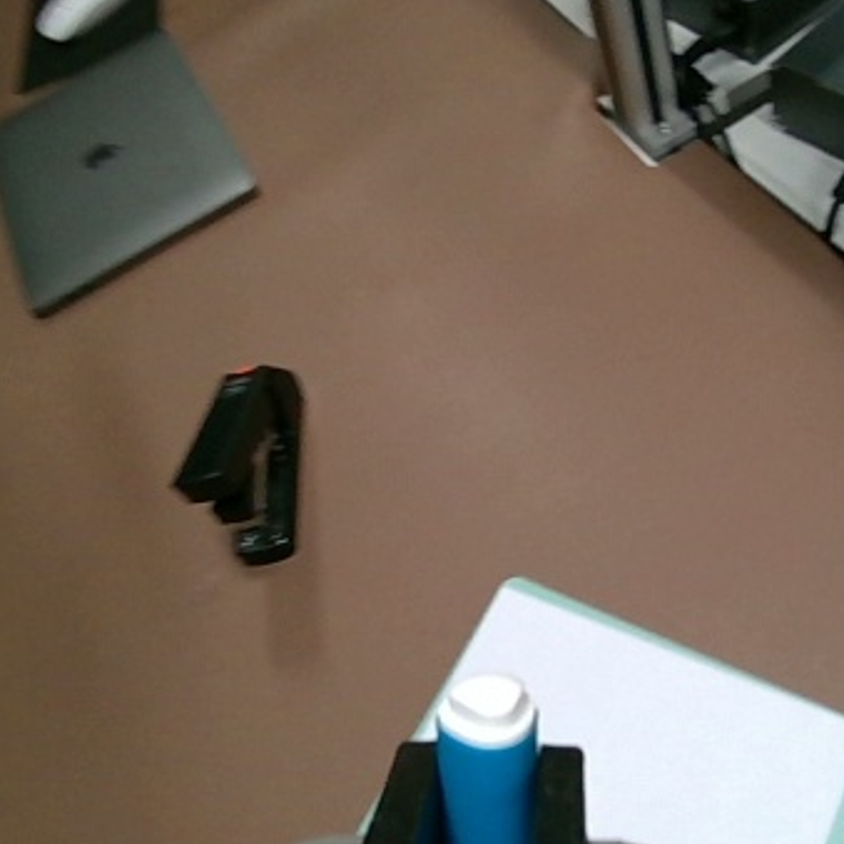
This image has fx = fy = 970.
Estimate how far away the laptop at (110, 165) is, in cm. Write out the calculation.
Actual span ≈ 20.6 cm
Endpoints: (9, 225), (211, 108)
Apparent span = sqrt((211 - 9)^2 + (225 - 108)^2) = 233 px
Depth = focal length * actual span / apparent span = 970 * 20.6 / 233 = 85.8 cm
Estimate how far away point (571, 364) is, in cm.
63.3
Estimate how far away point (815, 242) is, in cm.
64.0
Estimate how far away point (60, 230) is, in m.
0.825
